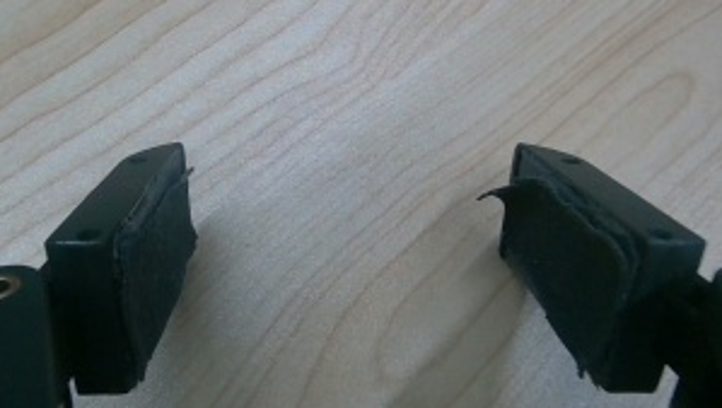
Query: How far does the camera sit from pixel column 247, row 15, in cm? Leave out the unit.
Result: 13.0
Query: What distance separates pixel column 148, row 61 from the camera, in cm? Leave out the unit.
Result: 12.1
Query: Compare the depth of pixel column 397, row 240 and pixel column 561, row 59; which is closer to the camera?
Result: pixel column 397, row 240
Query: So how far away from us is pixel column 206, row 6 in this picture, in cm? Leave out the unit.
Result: 13.0
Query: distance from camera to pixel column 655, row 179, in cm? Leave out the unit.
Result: 11.9
